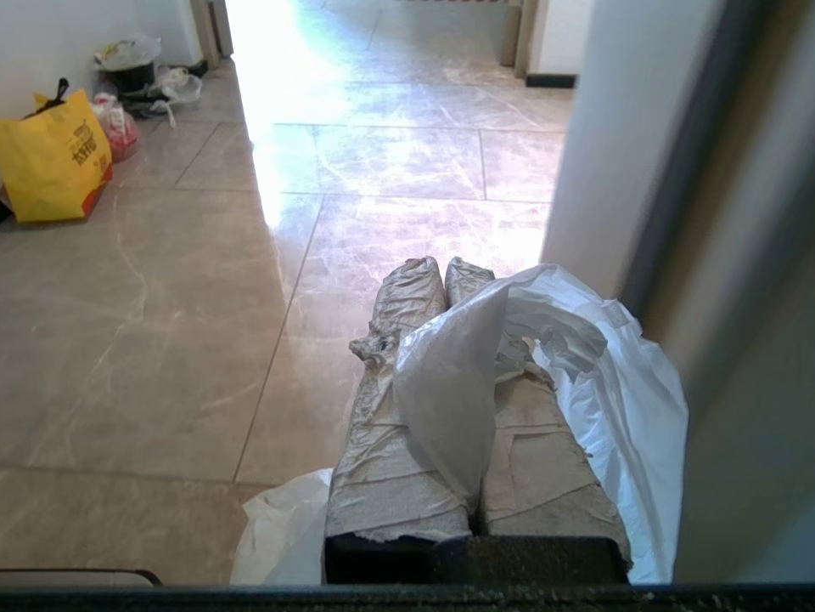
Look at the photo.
the yellow bag at (50,147) broader than 0.21 meters
(yes/no)
Answer:
Yes
